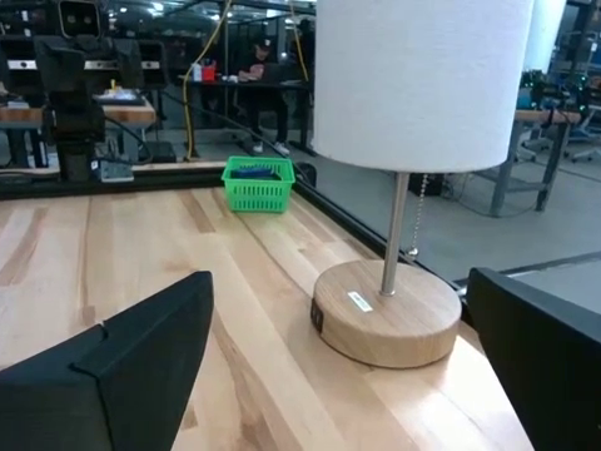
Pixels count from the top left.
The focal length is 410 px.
Measured from the fingertips in the gripper frame, the lamp at pixel x=421, y=58 lies 57 mm right, 64 mm up and 174 mm forward.
